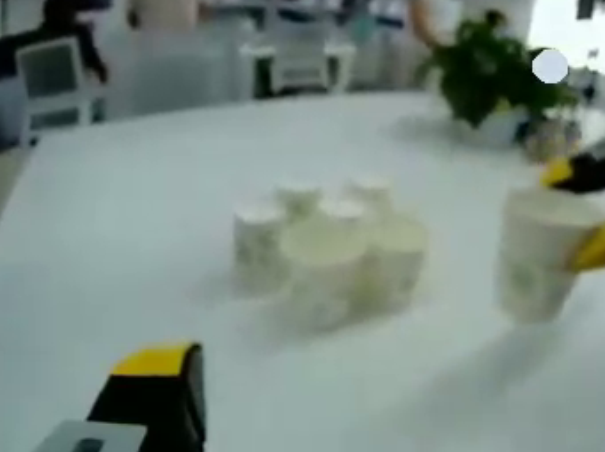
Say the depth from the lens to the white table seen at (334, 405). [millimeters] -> 275mm
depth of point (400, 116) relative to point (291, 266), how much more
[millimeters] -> 734mm
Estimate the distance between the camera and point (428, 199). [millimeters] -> 582mm
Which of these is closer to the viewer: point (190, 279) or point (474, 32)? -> Point (190, 279)
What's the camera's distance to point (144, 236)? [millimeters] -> 487mm
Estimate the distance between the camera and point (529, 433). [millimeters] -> 224mm
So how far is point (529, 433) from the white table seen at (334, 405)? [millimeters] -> 155mm
